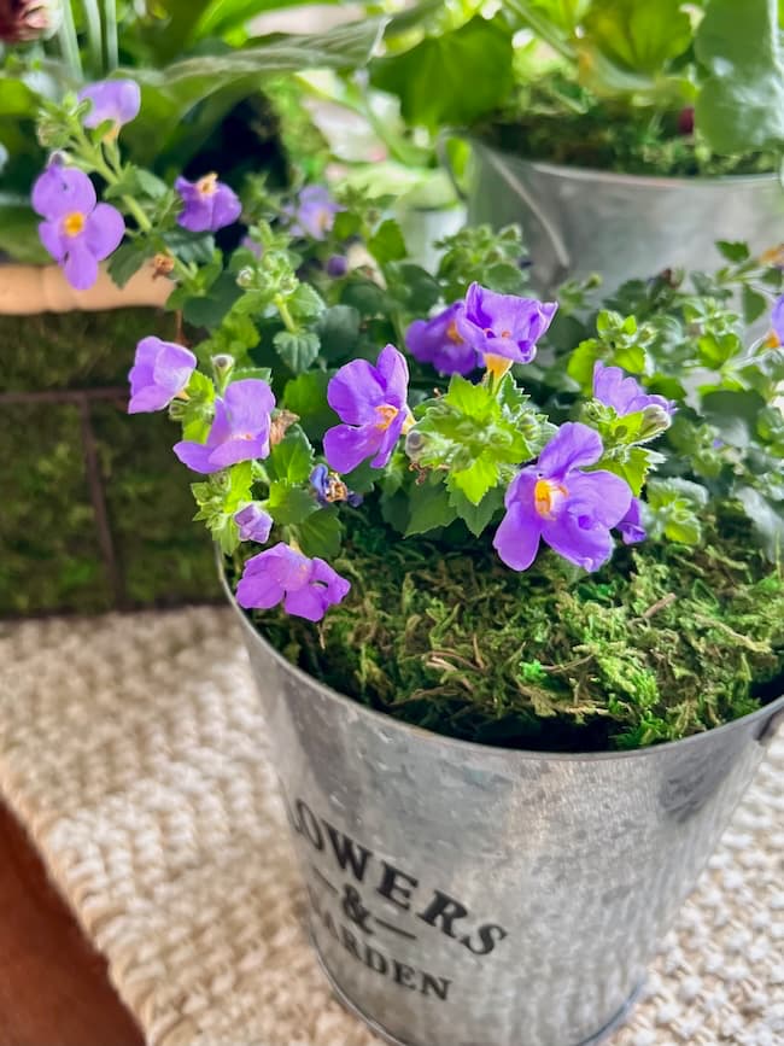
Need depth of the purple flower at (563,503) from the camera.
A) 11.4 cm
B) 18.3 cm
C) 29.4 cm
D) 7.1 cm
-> C)
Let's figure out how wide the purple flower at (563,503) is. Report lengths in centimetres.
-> 2.3 cm.
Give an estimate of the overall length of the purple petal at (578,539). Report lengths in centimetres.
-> 1.5 cm.
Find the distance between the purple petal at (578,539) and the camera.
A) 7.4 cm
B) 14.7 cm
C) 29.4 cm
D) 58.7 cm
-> C)
